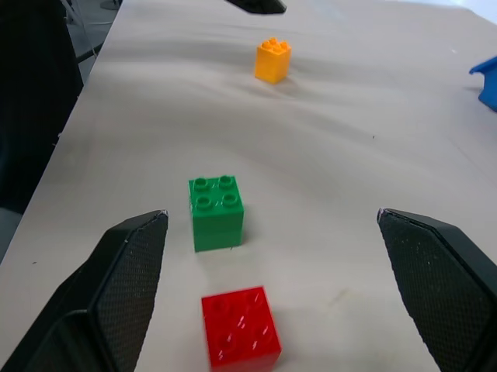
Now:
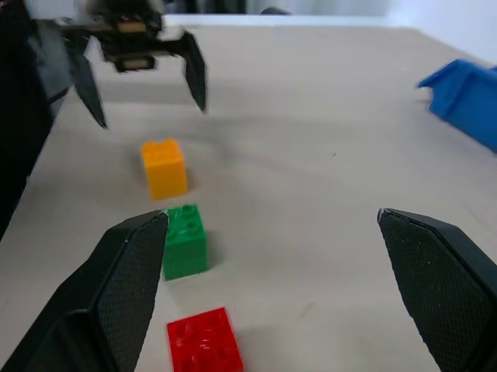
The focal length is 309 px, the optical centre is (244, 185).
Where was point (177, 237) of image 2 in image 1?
[214, 209]
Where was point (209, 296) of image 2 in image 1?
[240, 272]
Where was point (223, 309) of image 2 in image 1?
[261, 288]
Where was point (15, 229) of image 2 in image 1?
[46, 184]
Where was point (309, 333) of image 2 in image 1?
[344, 322]
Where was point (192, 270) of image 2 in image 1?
[225, 244]
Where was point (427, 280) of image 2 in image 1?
on the gripper
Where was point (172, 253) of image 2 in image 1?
[207, 224]
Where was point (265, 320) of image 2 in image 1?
[298, 303]
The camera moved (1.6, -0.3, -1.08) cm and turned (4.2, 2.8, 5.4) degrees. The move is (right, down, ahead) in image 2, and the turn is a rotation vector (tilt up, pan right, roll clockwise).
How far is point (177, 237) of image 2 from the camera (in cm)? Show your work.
In image 1: (214, 209)
Lens distortion: small
Without the rotation = (214, 209) rotated by (-4.2, -2.8, -5.4) degrees = (202, 236)
Shift in x = 202 - 177 = 25 px
Pixels from centre = 202 - 244 = -42 px
Depth = (focal length * move right - pixels from centre * move ahead) / shift = (309 * 1.6 - (-42) * (-1.08)) / 25 = (494.4 - 45.36) / 25 = 449.04 / 25 = 18.0 cm
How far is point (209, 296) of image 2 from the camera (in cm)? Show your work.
In image 1: (240, 272)
Lens distortion: small
Without the rotation = (240, 272) rotated by (-4.2, -2.8, -5.4) degrees = (234, 298)
Shift in x = 234 - 209 = 25 px
Pixels from centre = 234 - 244 = -10 px
Depth = (focal length * move right - pixels from centre * move ahead) / shift = (309 * 1.6 - (-10) * (-1.08)) / 25 = (494.4 - 10.8) / 25 = 483.6 / 25 = 19.3 cm
